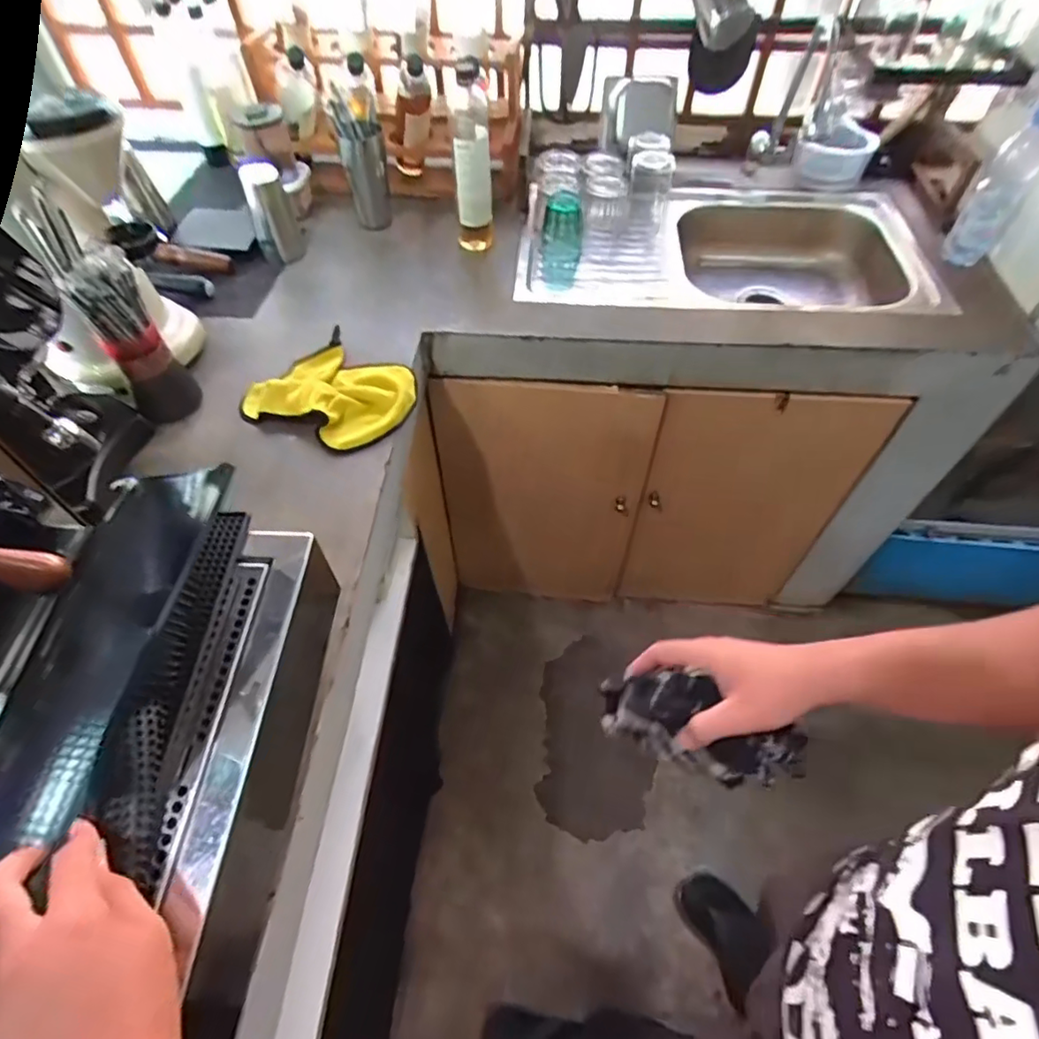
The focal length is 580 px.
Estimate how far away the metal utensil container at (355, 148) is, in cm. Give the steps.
Endpoints: (335, 84), (374, 230)
True span ≈ 28.1 cm
Span in the image = √((374 - 335)² + (230 - 84)²) = 151 px
Distance = focal length × true span / span in the image = 580 × 28.1 / 151 = 107.9 cm
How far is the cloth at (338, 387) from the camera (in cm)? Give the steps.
Endpoints: (240, 413), (415, 379)
True span ≈ 25.8 cm
Span in the image = √((415 - 240)² + (413 - 379)²) = 178 px
Distance = focal length × true span / span in the image = 580 × 25.8 / 178 = 84.1 cm
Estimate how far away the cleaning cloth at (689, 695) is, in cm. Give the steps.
Endpoints: (602, 683), (803, 773)
True span ≈ 17.5 cm
Span in the image = √((803 - 602)² + (773 - 683)²) = 220 px
Distance = focal length × true span / span in the image = 580 × 17.5 / 220 = 46.1 cm
